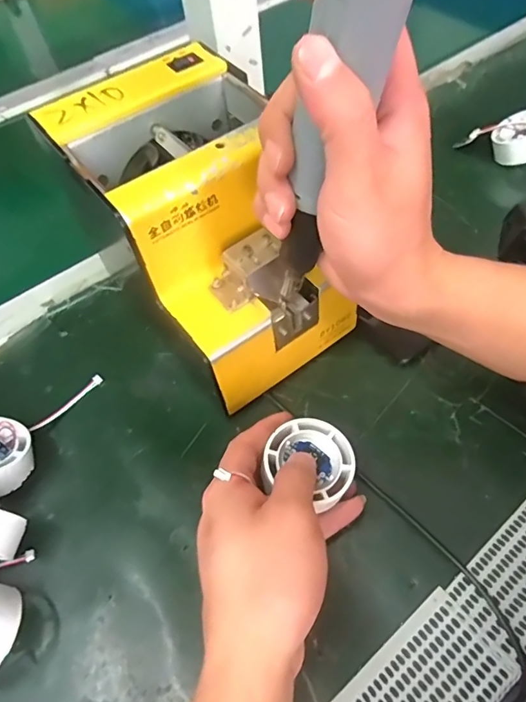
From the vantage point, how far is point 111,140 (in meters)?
0.30

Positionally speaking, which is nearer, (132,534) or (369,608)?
(369,608)

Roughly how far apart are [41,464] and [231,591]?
7.84 inches

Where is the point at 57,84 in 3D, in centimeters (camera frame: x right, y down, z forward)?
(-26.4, -34.1, 64.4)

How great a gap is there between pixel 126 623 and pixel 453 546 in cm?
19.9

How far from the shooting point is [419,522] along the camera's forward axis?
0.27 meters

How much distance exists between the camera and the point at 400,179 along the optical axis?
194 millimetres

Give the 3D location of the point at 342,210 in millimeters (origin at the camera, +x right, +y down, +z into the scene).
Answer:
(33, -56, 190)

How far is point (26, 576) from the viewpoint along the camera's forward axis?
290 millimetres

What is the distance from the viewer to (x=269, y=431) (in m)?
0.28

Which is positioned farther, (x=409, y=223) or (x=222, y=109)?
(x=222, y=109)

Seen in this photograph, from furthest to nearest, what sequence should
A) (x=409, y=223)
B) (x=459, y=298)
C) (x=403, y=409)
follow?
1. (x=403, y=409)
2. (x=459, y=298)
3. (x=409, y=223)

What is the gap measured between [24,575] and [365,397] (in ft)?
0.82

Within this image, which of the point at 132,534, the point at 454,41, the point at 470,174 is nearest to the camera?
the point at 132,534

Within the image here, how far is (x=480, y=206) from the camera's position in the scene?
1.496 ft

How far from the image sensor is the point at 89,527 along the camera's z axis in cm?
29.8

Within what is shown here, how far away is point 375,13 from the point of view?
163 mm

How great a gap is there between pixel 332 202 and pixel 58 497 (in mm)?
260

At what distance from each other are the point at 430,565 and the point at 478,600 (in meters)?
0.03

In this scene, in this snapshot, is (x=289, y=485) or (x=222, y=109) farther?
(x=222, y=109)

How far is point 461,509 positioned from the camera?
27.8 centimetres

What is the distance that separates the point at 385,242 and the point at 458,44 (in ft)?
3.04

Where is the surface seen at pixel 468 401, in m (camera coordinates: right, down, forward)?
(0.147, 0.036, 0.320)
